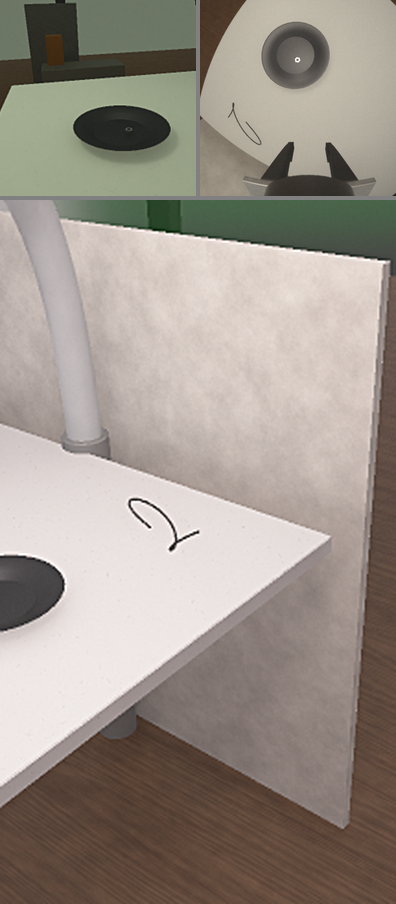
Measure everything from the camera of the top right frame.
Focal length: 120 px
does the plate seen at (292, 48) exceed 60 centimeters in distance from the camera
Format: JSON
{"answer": false}

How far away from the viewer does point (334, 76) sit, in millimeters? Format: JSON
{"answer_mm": 353}

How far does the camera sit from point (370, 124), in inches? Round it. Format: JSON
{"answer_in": 15}

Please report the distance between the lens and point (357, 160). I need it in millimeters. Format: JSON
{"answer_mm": 427}

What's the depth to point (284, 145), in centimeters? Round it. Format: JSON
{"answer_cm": 43}

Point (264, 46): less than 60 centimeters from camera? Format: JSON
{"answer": true}

